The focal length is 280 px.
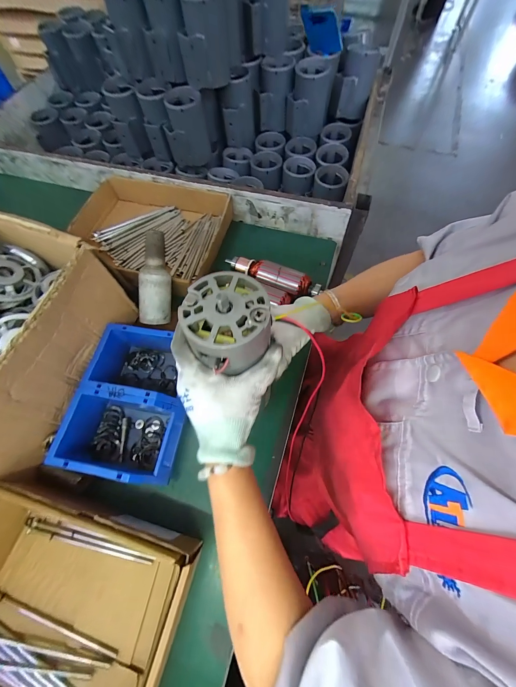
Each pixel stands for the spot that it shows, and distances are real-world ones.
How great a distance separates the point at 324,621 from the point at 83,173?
2.933 feet

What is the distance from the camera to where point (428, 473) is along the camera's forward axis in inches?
7.16

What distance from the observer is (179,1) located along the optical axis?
50.8cm

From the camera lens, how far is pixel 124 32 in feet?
1.827

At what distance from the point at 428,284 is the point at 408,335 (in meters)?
0.054

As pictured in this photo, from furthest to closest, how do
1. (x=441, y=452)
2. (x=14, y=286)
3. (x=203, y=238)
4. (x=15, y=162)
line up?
1. (x=15, y=162)
2. (x=203, y=238)
3. (x=14, y=286)
4. (x=441, y=452)

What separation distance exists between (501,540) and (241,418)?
18.3cm

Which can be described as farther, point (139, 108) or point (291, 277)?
point (139, 108)

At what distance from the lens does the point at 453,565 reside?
151mm

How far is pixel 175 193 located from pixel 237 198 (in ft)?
0.470

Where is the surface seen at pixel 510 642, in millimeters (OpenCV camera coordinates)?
(113, 134, 124)

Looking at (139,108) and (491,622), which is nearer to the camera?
(491,622)

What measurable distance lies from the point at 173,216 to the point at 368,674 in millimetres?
715

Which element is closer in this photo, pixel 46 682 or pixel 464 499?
pixel 464 499

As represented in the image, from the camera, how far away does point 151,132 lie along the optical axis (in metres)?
0.658

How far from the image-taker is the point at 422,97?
2.010 meters

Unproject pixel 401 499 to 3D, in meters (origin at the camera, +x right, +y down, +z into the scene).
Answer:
(0.102, 0.112, 0.196)

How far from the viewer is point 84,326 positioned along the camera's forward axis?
418 millimetres

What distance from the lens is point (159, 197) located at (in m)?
0.636

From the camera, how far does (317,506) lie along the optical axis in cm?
44.0

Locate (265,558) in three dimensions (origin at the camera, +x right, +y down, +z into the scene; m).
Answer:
(0.006, 0.179, 0.229)

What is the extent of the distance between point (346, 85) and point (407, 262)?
1.936 ft

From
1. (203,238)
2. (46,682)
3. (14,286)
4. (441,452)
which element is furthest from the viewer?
(203,238)
